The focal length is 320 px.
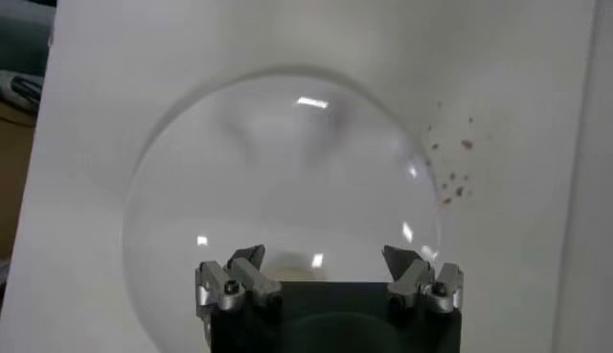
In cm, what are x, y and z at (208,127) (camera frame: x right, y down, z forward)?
(-9.9, -5.2, 30.9)

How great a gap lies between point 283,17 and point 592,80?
38.6cm

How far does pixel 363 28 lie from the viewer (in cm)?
35.0

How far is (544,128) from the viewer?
0.387 metres

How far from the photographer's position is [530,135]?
384 mm

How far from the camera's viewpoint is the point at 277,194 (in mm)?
331

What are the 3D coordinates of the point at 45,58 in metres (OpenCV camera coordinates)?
(-0.642, -0.294, 0.765)

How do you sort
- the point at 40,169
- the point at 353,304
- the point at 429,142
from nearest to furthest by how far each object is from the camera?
the point at 353,304 < the point at 40,169 < the point at 429,142

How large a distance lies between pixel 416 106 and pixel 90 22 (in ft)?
1.134

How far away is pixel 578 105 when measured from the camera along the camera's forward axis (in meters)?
0.394

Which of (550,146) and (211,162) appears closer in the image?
(211,162)

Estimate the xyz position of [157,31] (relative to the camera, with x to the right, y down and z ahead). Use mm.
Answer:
(-153, -149, 316)

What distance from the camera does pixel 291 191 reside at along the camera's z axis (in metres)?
0.333

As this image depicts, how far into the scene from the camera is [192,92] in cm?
32.2

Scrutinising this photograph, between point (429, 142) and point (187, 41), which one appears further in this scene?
point (429, 142)

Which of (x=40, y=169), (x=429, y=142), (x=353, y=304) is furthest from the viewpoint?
(x=429, y=142)

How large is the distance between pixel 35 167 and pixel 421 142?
39.4 centimetres

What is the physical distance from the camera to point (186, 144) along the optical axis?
30.5 cm

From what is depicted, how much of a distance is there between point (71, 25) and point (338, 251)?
346mm

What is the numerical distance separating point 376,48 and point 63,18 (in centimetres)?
31.4

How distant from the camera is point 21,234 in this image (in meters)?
0.296

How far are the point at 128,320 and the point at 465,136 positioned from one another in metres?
0.413

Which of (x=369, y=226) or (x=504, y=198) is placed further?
(x=504, y=198)
